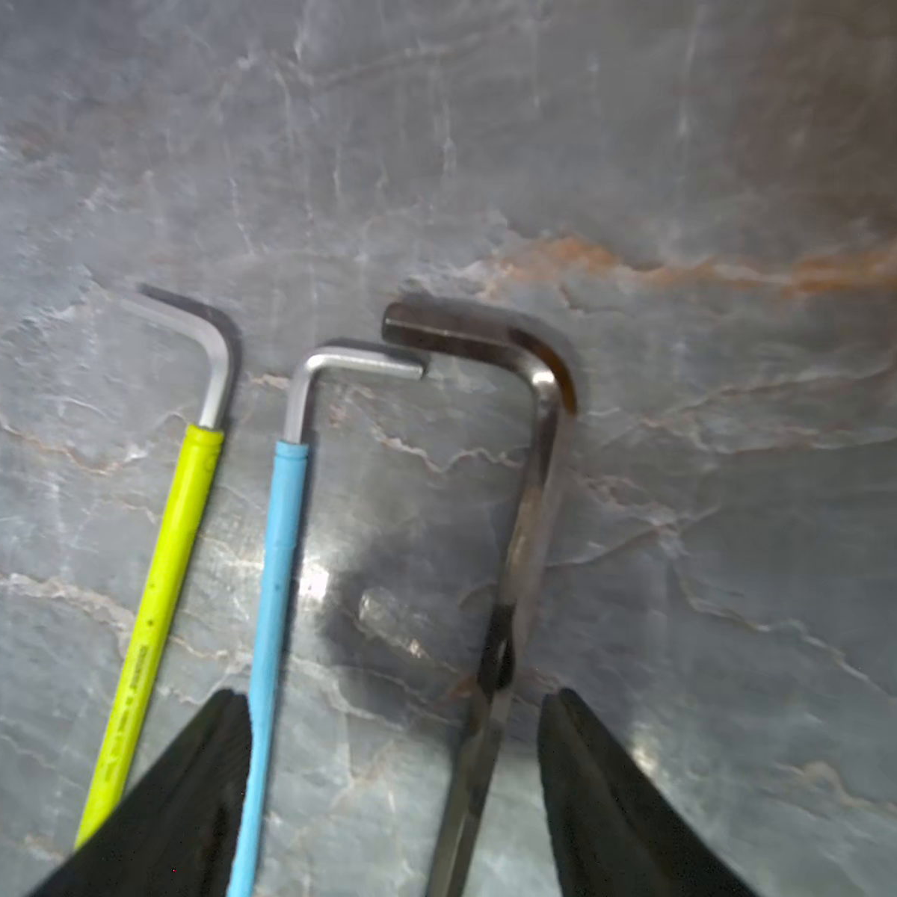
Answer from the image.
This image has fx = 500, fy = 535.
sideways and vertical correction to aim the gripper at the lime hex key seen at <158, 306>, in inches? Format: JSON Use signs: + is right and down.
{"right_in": -2.1, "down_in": -2.4}
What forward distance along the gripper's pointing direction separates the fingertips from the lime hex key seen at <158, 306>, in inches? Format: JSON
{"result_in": 2.2}
